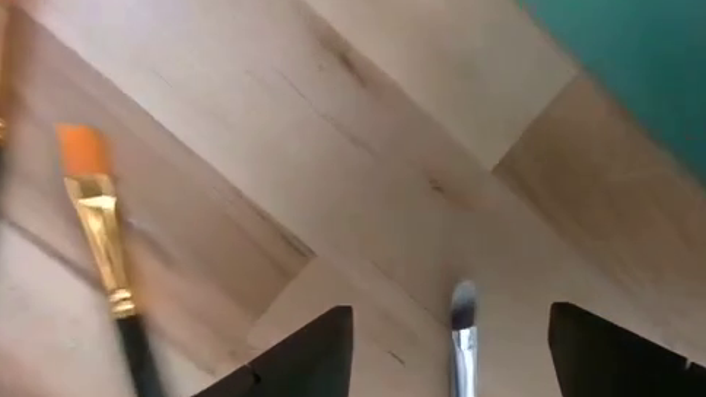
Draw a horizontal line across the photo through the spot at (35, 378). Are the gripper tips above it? yes
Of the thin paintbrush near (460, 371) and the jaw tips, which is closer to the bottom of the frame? the thin paintbrush near (460, 371)
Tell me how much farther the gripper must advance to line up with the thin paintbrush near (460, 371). 9 millimeters
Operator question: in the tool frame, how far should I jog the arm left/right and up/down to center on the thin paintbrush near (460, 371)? right: 2 millimeters and down: 21 millimeters
